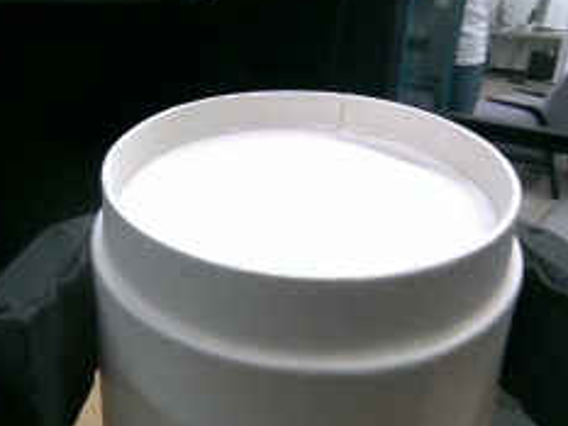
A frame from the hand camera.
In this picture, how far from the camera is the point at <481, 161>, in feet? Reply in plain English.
The distance between the lens and the point at <481, 161> is 0.3ft.
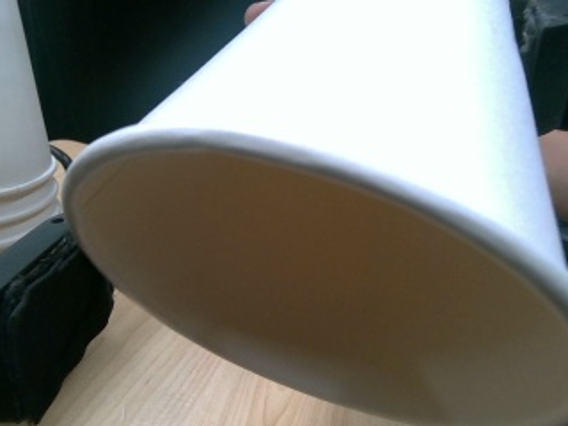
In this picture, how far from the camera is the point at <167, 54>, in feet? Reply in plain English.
The distance between the lens and the point at <167, 54> is 3.3ft.
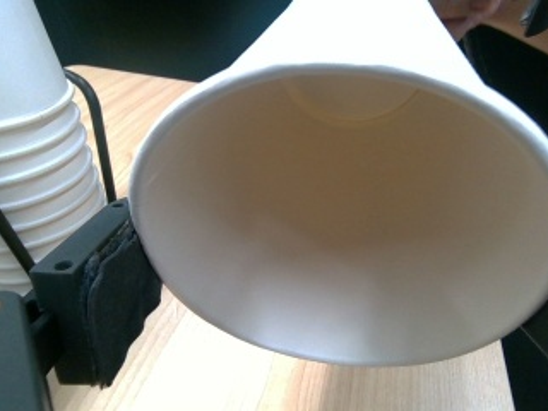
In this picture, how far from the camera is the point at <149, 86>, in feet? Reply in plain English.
The distance between the lens and the point at <149, 86> is 1.8ft.
